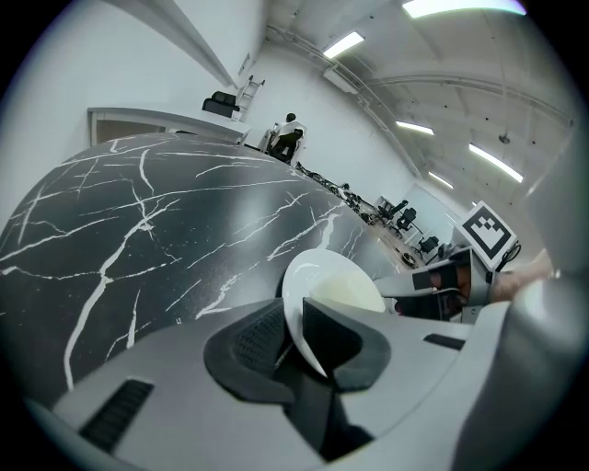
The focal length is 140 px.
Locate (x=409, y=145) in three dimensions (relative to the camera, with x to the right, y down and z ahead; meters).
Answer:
(4.173, -3.140, 3.653)

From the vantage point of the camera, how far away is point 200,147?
0.29 meters

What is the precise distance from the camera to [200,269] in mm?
102

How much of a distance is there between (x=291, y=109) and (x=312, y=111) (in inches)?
23.80

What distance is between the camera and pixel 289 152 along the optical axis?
2.46m

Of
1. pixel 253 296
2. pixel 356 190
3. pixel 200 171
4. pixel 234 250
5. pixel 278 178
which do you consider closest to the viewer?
pixel 253 296

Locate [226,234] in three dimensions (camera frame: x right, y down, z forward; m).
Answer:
(-0.072, 0.001, 0.143)

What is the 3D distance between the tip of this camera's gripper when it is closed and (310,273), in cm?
4.5

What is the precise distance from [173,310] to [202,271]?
0.126 ft

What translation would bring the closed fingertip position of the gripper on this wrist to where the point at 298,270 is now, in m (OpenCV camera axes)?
(-0.002, -0.014, 0.032)

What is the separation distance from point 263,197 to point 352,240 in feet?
0.68

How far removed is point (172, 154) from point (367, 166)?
5.74 metres

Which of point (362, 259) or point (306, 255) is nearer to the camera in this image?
point (306, 255)

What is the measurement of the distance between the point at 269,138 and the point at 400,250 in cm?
427.8

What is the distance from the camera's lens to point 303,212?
272 millimetres

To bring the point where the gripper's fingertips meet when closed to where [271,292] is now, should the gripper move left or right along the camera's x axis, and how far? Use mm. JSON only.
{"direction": "left", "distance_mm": 27}

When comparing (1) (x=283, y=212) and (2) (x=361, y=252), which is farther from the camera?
(2) (x=361, y=252)

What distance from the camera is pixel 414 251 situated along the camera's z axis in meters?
4.20

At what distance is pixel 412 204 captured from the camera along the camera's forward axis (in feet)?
16.03

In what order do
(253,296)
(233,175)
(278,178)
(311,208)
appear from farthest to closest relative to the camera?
(278,178) > (311,208) > (233,175) > (253,296)

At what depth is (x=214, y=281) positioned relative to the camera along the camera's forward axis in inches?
3.97

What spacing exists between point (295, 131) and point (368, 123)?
11.001 feet

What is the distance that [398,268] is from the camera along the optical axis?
0.32m

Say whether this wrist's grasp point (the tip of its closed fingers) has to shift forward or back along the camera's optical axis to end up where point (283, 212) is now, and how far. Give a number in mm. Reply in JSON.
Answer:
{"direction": "forward", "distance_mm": 126}

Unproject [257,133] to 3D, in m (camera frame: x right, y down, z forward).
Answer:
(-0.966, -2.685, 3.247)

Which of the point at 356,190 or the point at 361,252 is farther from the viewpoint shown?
the point at 356,190

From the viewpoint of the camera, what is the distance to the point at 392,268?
292mm
